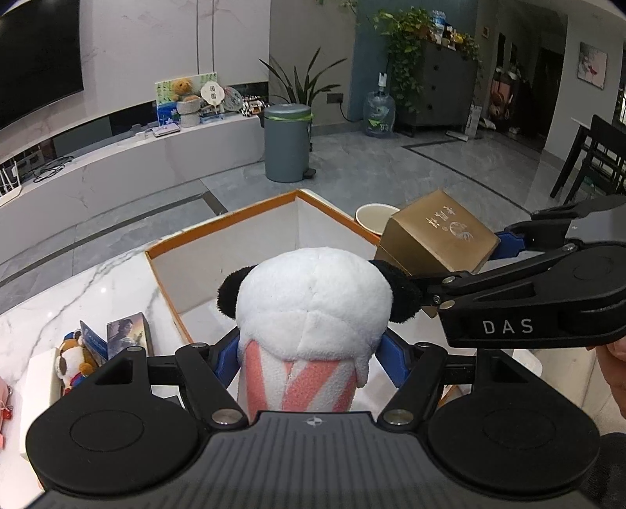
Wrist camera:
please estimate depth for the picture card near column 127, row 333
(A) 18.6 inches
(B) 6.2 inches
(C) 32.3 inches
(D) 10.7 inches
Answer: (D) 10.7 inches
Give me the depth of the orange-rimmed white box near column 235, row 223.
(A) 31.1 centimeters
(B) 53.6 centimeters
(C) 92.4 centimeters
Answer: (A) 31.1 centimeters
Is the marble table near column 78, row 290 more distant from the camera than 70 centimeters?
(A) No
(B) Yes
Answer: (A) No
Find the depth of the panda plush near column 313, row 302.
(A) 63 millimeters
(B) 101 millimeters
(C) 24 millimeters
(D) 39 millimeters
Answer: (B) 101 millimeters
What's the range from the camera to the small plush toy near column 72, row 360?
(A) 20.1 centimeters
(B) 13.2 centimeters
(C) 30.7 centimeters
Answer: (A) 20.1 centimeters
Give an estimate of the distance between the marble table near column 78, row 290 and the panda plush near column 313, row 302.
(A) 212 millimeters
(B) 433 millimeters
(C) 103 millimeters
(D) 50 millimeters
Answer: (B) 433 millimeters
